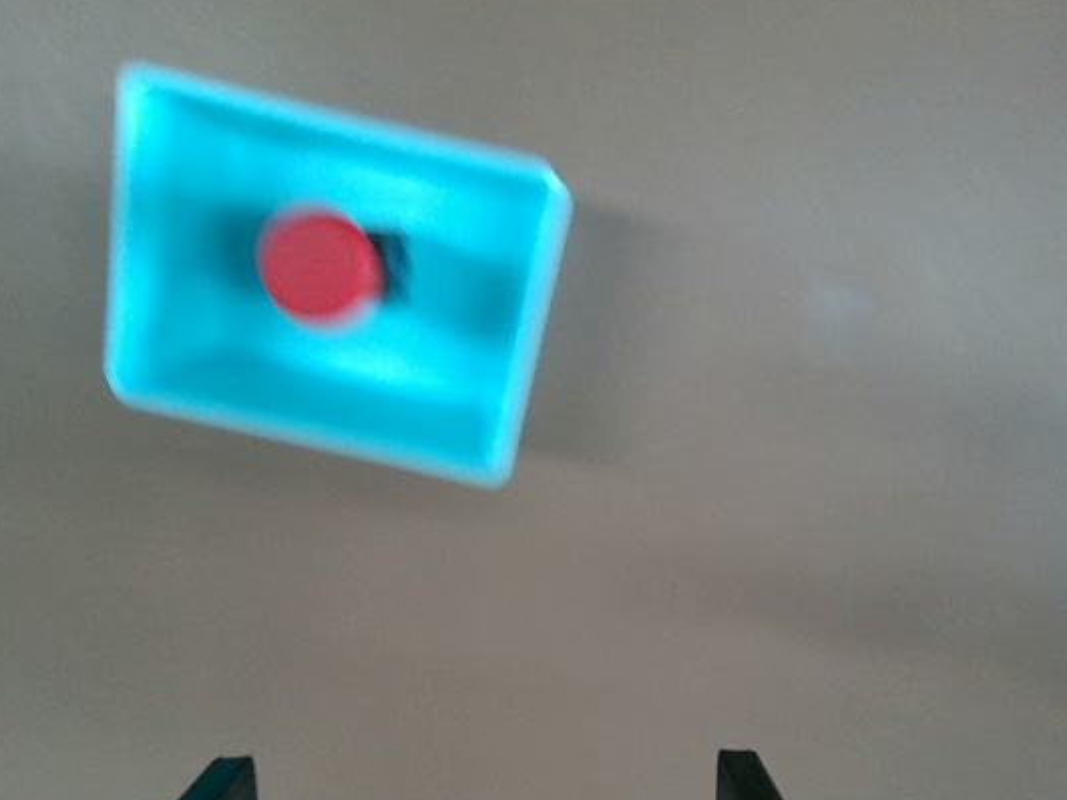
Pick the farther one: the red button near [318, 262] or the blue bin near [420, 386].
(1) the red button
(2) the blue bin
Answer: 2
